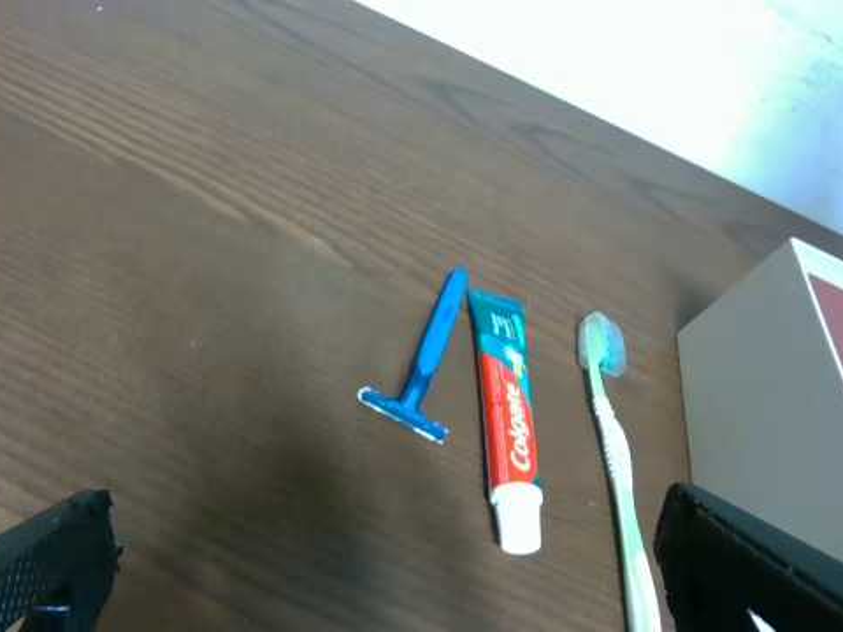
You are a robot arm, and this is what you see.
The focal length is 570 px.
Question: Do you know how wide the toothpaste tube seen at column 497, row 313 is in cm? Answer in JSON.
Answer: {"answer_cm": 2.1}

Question: Compute the depth of the toothbrush seen at column 603, row 357 in camera coordinates. In cm, please. Answer in JSON.
Answer: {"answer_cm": 32.4}

Question: distance from camera to the blue razor seen at column 399, row 409 in cm? Answer in JSON.
Answer: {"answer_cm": 26.1}

Question: Quick one: depth of the toothpaste tube seen at column 497, row 313 in cm? Answer in JSON.
Answer: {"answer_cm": 31.6}

